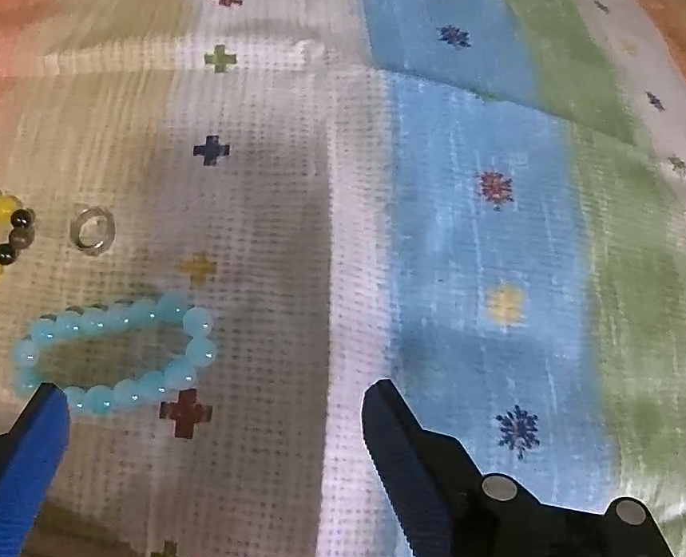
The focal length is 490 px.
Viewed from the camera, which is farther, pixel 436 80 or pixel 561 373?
pixel 436 80

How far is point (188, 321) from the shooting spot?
0.181 m

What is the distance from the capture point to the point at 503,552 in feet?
0.220

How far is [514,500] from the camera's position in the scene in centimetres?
7.9

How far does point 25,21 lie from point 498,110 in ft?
0.932

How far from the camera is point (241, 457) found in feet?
0.552

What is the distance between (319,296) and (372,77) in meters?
0.119

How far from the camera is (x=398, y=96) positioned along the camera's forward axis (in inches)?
9.36

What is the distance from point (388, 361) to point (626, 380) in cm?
13.6

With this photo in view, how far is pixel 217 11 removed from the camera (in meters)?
0.244

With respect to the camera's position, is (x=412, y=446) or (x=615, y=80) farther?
(x=615, y=80)

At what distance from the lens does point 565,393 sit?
210mm

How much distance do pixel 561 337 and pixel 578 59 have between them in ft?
0.718

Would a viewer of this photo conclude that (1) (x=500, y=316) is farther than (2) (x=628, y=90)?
No

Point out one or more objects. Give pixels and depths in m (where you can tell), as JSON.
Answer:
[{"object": "striped cloth", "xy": [465, 228], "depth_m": 0.226}, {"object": "pale blue bracelet", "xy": [118, 352]}]

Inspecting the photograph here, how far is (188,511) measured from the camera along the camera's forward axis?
0.158 m

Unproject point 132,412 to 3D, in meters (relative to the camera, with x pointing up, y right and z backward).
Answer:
(-0.052, -0.077, -0.168)

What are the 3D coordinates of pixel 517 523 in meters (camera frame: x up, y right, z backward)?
(-0.041, 0.032, -0.074)
